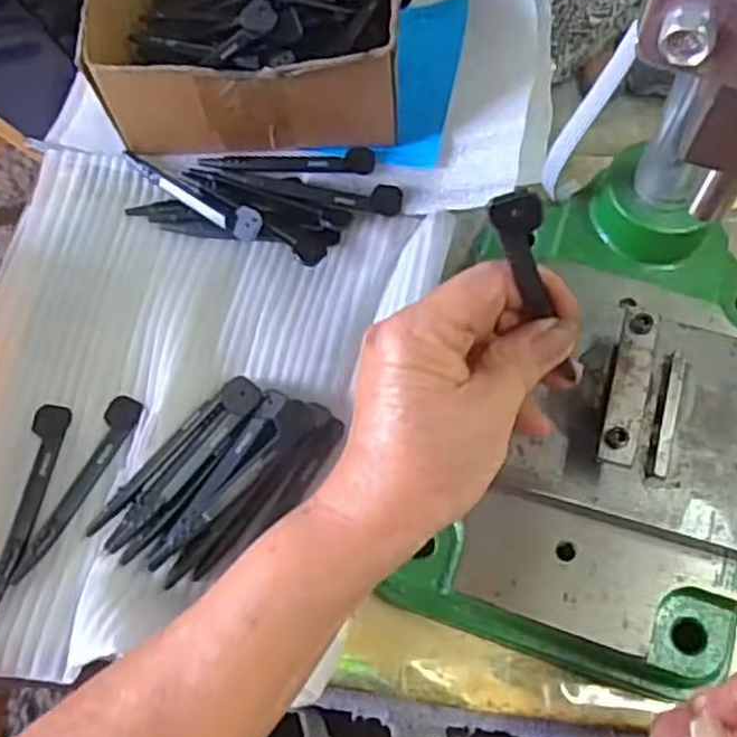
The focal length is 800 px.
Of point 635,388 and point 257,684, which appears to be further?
point 635,388

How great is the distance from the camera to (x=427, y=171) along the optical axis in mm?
445

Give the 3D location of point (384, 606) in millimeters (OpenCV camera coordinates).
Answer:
(7, 107, 361)

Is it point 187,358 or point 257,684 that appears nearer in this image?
point 257,684

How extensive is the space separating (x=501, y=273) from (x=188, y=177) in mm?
240

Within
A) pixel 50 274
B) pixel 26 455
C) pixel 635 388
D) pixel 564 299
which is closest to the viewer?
pixel 564 299

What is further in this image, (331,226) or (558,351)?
(331,226)

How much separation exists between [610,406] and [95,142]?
1.072ft

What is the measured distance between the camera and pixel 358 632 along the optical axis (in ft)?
1.160

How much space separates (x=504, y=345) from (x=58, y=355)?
242 millimetres

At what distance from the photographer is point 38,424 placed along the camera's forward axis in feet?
1.312

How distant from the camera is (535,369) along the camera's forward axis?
28.7 cm

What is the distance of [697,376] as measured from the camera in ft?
1.158

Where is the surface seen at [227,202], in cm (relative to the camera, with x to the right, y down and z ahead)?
(-7.6, -9.0, 43.9)

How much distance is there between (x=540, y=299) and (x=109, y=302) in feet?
0.813

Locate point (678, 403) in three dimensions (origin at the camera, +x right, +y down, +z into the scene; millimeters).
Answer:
(136, 15, 346)

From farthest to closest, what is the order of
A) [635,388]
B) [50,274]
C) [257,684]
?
[50,274], [635,388], [257,684]

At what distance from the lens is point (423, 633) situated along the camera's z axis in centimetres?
35.9

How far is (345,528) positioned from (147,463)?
15.7 cm

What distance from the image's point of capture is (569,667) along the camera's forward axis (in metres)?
0.347

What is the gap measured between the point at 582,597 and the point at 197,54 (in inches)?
13.31

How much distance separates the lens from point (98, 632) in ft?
1.132

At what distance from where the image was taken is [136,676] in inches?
10.26
